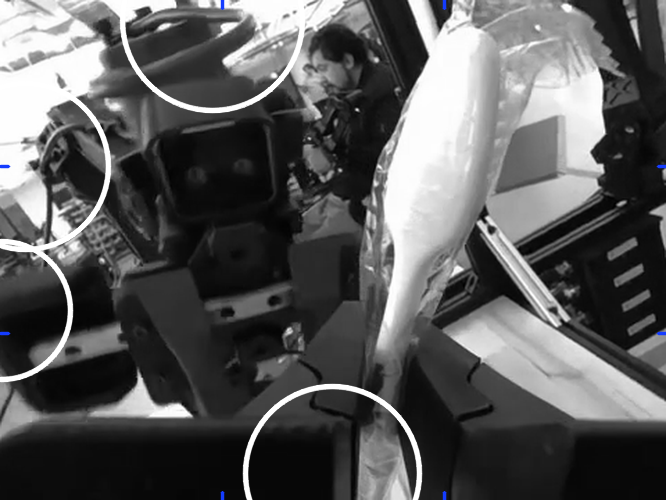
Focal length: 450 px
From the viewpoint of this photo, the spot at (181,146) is 16.9 centimetres away.
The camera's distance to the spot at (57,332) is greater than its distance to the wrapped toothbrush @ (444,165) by 10.8 centimetres.
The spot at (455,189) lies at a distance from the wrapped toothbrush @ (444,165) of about 0.4 centimetres.
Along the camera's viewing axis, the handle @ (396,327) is 7.7 centimetres out.
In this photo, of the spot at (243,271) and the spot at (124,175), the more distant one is the spot at (124,175).
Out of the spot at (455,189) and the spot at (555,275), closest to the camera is the spot at (455,189).
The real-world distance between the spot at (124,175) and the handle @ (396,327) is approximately 23.8 centimetres.
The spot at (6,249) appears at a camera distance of 460.9 centimetres.
